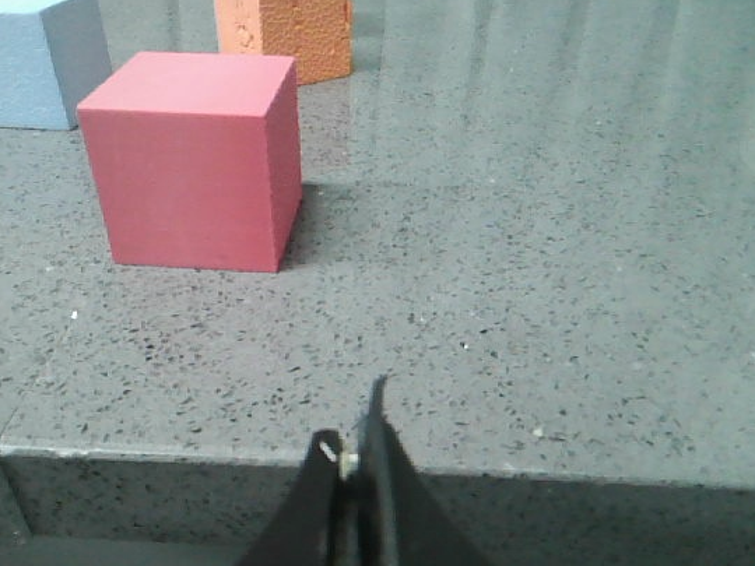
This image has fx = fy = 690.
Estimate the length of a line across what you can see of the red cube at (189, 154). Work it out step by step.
Real size ≈ 8.2 cm
Endpoints: (189, 53), (189, 267)
Size in pixels = 267 - 53 = 214 px
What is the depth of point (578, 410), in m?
0.19
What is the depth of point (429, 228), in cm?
27.6
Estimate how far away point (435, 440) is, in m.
0.18
